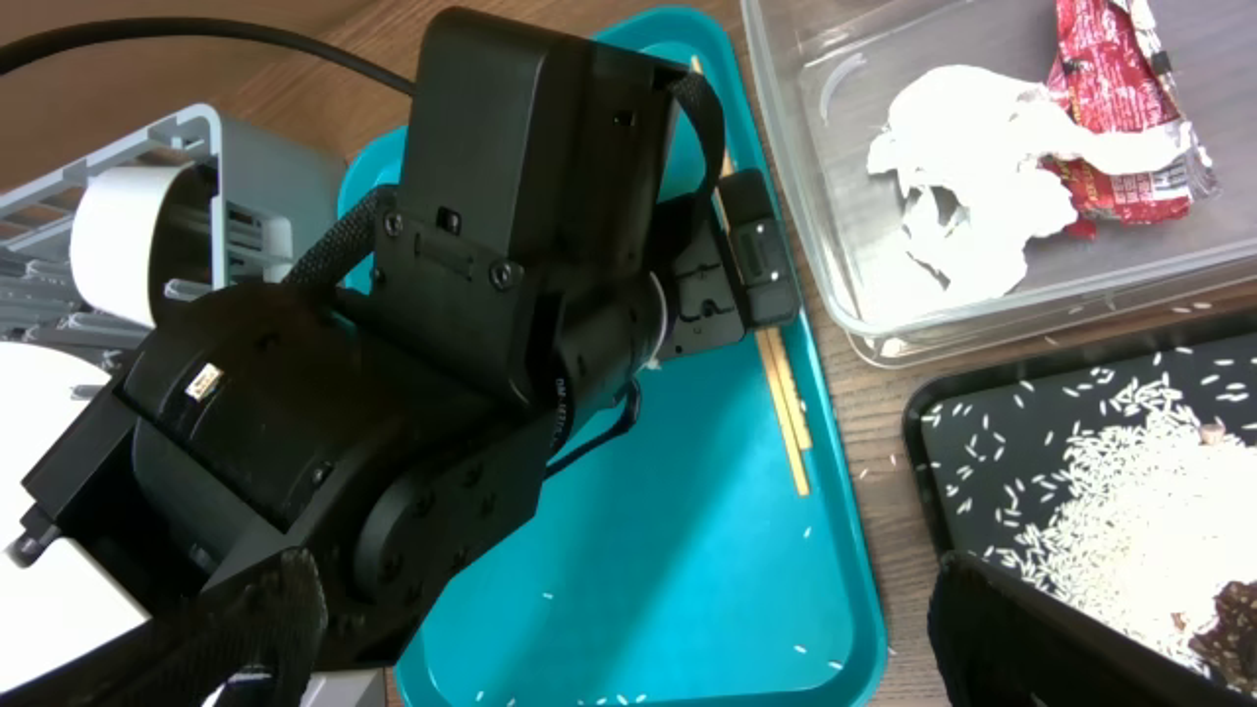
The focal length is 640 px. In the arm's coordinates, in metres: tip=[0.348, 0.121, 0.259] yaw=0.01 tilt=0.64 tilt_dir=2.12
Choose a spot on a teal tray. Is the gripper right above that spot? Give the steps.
Teal tray: at (678, 590)
Spot straight below the gripper: (802, 465)
Gap right in the picture ≈ -0.069 m
Gap up in the picture ≈ -0.071 m
Picture right, in the arm's axes = (cos(yaw), sin(yaw)) = (cos(0.01), sin(0.01)) = (1.000, 0.010)
Picture up, in the arm's axes = (-sin(yaw), cos(yaw)) = (-0.010, 1.000)
Move = gap right * picture right + gap up * picture up = -0.069 * (1.000, 0.010) + (-0.071) * (-0.010, 1.000) = (-0.068, -0.072) m
New position = tip + move = (0.348, 0.121) + (-0.068, -0.072) = (0.280, 0.049) m
Distance to move = sqrt((-0.068)^2 + (-0.072)^2) = 0.099 m
Lined up (within 0.02 m)? 0.099 >= 0.02, so no
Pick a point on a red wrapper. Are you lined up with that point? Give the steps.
Red wrapper: at (1110, 81)
Spot straight below the gripper: (802, 465)
Gap right in the picture ≈ 0.141 m
Gap up in the picture ≈ 0.174 m
Picture right, in the arm's axes = (cos(yaw), sin(yaw)) = (cos(0.01), sin(0.01)) = (1.000, 0.010)
Picture up, in the arm's axes = (-sin(yaw), cos(yaw)) = (-0.010, 1.000)
Move = gap right * picture right + gap up * picture up = 0.141 * (1.000, 0.010) + 0.174 * (-0.010, 1.000) = (0.139, 0.175) m
New position = tip + move = (0.348, 0.121) + (0.139, 0.175) = (0.487, 0.296) m
Distance to move = sqrt(0.139^2 + 0.175^2) = 0.223 m
Lined up (within 0.02 m)? 0.223 >= 0.02, so no
